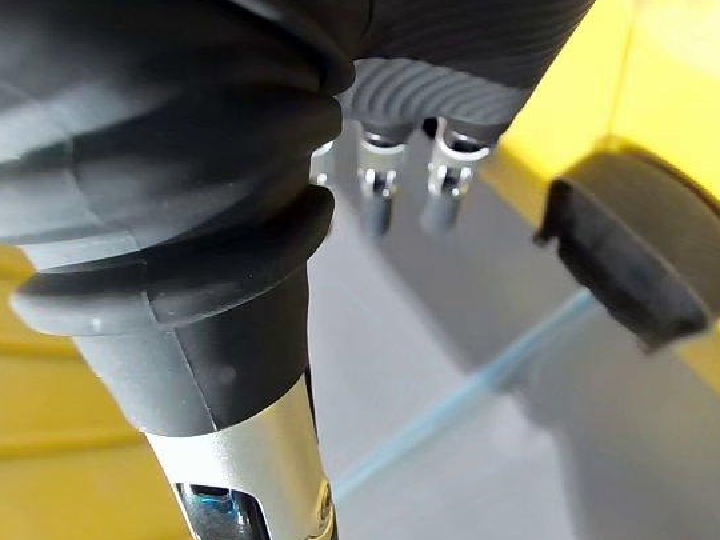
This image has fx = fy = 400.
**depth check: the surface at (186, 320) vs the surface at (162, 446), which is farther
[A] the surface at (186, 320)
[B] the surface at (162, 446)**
[B] the surface at (162, 446)

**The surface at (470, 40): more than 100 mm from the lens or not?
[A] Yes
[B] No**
[B] No

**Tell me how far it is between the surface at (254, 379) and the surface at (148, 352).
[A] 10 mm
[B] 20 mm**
[B] 20 mm

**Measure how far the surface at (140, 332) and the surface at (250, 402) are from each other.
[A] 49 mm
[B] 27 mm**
[B] 27 mm

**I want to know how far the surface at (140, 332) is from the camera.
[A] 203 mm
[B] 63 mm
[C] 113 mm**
[B] 63 mm

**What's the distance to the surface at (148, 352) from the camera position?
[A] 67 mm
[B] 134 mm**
[A] 67 mm

